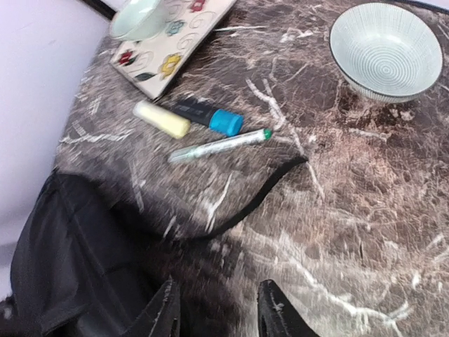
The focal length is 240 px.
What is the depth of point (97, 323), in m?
0.183
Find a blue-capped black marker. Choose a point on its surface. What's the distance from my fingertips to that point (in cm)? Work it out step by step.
Where the fingertips would meet: pixel (218, 290), depth ≈ 9.4 cm
Blue-capped black marker: pixel (220, 121), depth ≈ 27.5 cm
Forward = object depth - fingertip depth = 27.5 - 9.4 = 18.1 cm
Right of the fingertips ≈ 0.3 cm
Down from the fingertips ≈ -10.7 cm
Straight-line distance = √(forward² + right² + down²) = √(18.1² + 0.3² + (-10.7)²) = 21.0 cm
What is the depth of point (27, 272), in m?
0.241
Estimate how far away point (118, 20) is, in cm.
36.3
